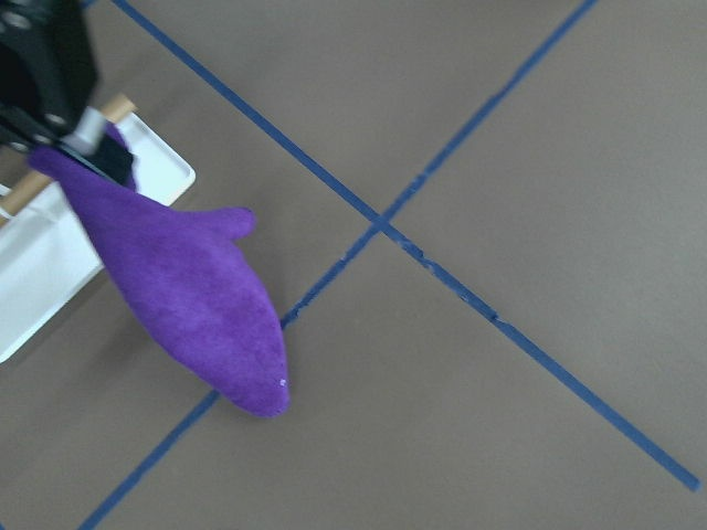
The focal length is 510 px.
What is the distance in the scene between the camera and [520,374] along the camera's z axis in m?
0.414

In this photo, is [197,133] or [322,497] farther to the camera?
[197,133]

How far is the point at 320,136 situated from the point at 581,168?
24.0 cm

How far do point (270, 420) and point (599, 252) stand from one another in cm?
31.2

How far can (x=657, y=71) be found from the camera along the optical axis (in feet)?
1.565

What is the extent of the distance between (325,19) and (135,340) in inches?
14.27

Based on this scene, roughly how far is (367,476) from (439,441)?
0.208 ft

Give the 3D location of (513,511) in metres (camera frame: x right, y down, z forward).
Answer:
(0.122, 0.190, 0.389)

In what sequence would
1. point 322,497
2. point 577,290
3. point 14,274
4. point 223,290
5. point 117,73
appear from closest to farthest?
1. point 223,290
2. point 322,497
3. point 577,290
4. point 14,274
5. point 117,73

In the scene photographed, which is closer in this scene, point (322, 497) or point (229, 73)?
point (322, 497)

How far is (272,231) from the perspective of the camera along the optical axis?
462mm

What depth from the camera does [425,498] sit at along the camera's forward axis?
0.396 metres

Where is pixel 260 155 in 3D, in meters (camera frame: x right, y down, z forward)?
(-0.089, -0.102, 0.482)

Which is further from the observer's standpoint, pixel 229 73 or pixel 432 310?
pixel 229 73

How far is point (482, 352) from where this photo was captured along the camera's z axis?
0.421 m

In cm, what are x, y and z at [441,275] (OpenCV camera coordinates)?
(7.6, 1.1, 44.1)

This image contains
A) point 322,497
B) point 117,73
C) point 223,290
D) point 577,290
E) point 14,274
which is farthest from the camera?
point 117,73

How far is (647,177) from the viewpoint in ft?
1.478

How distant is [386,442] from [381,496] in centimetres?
4.0

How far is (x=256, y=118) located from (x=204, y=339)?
235mm

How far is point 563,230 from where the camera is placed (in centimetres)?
44.4

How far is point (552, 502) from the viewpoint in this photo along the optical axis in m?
0.388

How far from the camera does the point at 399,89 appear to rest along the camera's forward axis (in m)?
0.491
